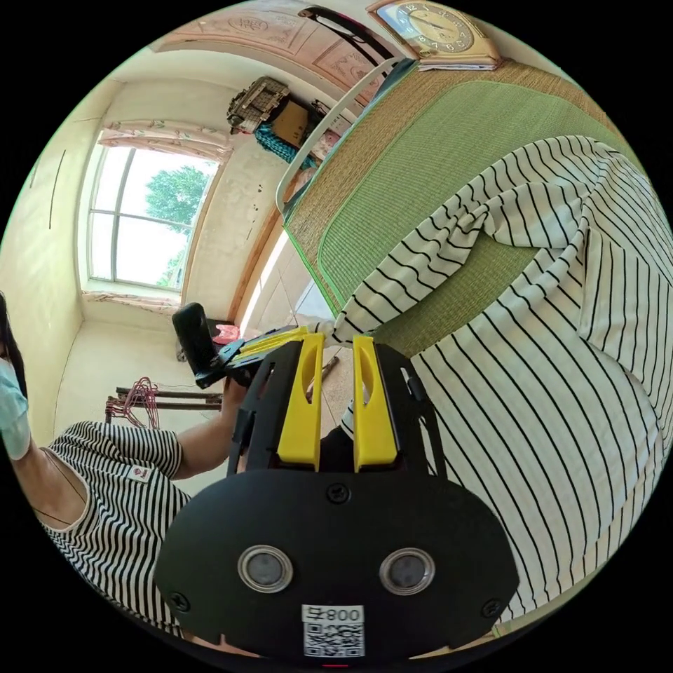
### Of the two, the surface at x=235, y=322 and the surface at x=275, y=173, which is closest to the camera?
The surface at x=275, y=173.

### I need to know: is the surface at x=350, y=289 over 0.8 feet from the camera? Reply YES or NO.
YES.

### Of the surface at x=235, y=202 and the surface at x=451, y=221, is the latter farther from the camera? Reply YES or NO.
NO.

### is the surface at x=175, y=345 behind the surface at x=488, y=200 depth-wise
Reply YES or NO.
YES.

